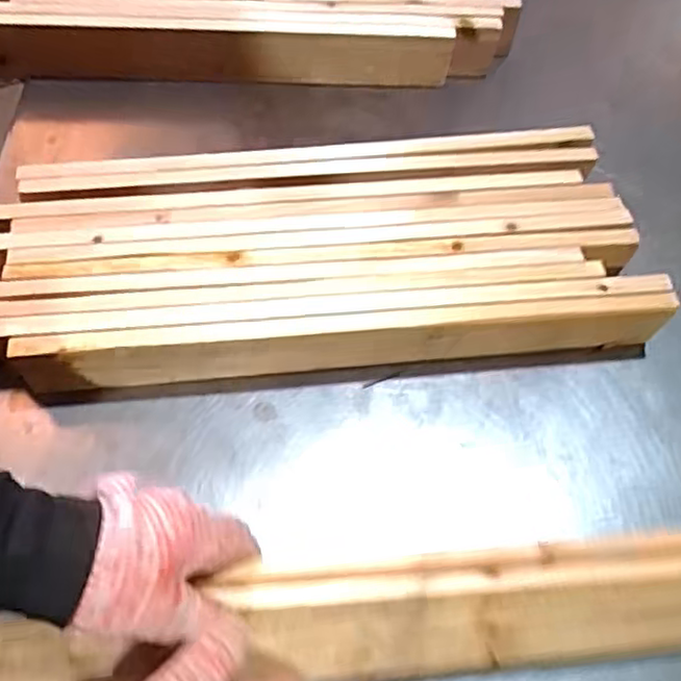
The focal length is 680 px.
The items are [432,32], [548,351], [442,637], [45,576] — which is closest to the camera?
[45,576]

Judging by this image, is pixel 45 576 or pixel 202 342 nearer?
pixel 45 576

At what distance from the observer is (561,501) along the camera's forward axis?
49.2 centimetres

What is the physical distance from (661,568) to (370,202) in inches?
12.96

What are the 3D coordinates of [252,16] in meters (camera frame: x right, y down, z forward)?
(-0.085, -0.312, 0.657)

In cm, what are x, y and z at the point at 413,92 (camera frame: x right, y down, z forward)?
(7.5, -25.4, 69.7)

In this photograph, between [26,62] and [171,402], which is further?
[26,62]

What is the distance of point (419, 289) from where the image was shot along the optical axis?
506mm

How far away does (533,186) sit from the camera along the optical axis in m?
0.57

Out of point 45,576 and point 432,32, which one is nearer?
point 45,576

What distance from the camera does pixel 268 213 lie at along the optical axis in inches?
21.11

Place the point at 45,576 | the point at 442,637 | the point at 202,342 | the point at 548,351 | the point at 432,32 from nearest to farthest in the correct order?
the point at 45,576, the point at 442,637, the point at 202,342, the point at 548,351, the point at 432,32

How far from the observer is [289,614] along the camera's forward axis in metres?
0.38

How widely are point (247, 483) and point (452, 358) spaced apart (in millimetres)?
189

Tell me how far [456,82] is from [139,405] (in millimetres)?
470

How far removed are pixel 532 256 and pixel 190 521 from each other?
32.7 cm

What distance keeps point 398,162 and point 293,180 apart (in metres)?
0.09

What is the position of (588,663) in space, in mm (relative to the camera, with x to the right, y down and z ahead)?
(159, 208, 436)

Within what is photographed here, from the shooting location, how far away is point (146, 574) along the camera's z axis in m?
0.33

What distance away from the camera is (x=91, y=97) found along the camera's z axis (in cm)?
69.5

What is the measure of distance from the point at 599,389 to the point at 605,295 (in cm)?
7.7

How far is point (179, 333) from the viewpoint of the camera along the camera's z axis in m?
0.48

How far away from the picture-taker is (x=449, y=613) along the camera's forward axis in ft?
1.28
